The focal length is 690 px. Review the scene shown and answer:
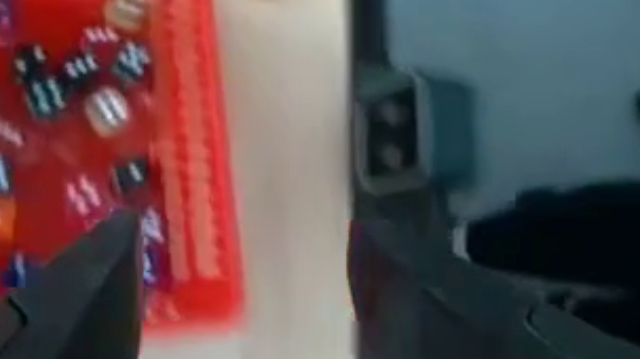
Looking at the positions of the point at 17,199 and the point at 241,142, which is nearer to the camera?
the point at 17,199

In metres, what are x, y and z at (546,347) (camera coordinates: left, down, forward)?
(-0.020, 0.016, 0.070)

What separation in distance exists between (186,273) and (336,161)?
97mm

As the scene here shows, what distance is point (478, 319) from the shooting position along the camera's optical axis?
0.07 m

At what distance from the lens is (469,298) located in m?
0.08

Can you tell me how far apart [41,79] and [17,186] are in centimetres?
4.4

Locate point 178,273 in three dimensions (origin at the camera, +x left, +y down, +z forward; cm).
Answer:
(5.5, 3.6, 26.2)

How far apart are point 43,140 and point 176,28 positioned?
0.225ft

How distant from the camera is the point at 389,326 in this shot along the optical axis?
0.09m

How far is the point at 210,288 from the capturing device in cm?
23.9

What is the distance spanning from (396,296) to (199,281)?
166 mm

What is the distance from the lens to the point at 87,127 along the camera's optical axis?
264 mm

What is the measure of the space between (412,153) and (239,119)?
76 mm

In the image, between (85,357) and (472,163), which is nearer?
(85,357)

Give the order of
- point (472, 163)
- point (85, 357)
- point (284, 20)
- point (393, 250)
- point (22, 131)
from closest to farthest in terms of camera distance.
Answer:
point (85, 357) < point (393, 250) < point (22, 131) < point (472, 163) < point (284, 20)

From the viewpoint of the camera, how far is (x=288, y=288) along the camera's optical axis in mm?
301

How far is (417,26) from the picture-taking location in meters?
1.44

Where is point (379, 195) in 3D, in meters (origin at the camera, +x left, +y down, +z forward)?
(-0.024, 0.006, 0.307)

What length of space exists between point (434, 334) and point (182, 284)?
18.7cm

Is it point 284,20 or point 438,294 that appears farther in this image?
point 284,20

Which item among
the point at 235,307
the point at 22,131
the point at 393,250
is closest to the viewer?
the point at 393,250

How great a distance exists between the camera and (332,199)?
0.32 metres

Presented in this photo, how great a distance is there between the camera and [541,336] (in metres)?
0.07
